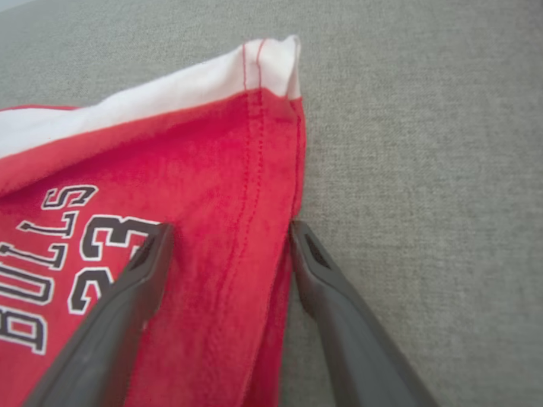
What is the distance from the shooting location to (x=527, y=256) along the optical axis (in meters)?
0.089

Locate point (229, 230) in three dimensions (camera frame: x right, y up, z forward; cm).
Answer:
(-1.5, -0.9, 10.1)

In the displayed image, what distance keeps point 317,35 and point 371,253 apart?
10.8 cm

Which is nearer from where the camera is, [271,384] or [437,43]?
[271,384]

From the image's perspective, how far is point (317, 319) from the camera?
0.269 ft

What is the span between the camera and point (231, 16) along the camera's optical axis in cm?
16.8

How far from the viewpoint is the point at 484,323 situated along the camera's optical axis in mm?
84

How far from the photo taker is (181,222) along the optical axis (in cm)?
10.6

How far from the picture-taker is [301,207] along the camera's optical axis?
0.351ft

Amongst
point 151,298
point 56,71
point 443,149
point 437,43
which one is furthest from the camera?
point 56,71

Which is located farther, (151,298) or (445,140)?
(445,140)

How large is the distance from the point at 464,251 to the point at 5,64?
0.321 meters

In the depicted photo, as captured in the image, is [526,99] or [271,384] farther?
[526,99]

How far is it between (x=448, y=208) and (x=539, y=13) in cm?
9.9

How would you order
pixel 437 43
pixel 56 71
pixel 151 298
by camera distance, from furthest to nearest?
pixel 56 71
pixel 437 43
pixel 151 298

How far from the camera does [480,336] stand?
8.3 centimetres

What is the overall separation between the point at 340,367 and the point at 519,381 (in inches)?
2.00

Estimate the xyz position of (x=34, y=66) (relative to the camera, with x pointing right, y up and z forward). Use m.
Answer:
(-0.171, 0.100, 0.197)

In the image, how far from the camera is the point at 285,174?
0.349 ft

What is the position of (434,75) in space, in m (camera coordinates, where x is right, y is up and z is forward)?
(0.063, 0.050, 0.122)

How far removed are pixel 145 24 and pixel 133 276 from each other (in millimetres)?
180

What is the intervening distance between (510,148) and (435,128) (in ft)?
0.077

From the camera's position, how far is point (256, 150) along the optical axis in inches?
4.32
